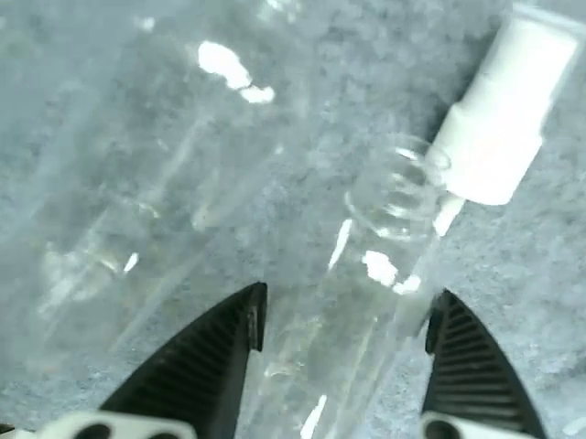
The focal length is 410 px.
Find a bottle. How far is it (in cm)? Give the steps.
Position in the image: (198, 114)
Edges: (81, 113), (210, 238)
Span in pixels = sqrt((210 - 81)^2 + (238 - 113)^2) = 180 px
Real span: about 4.8 cm
Distance from the camera = focal length * real span / span in pixels = 410 * 4.8 / 180 = 10.9 cm
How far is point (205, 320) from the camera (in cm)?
10.3
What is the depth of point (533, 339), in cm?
15.3
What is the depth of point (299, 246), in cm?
12.9
